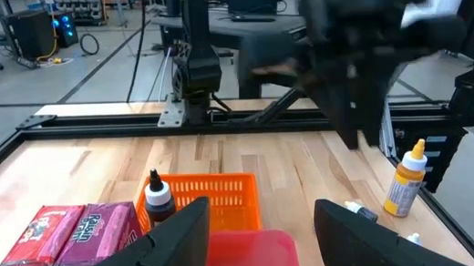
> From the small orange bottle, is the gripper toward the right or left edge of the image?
left
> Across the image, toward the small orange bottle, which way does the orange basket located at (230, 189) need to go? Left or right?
right
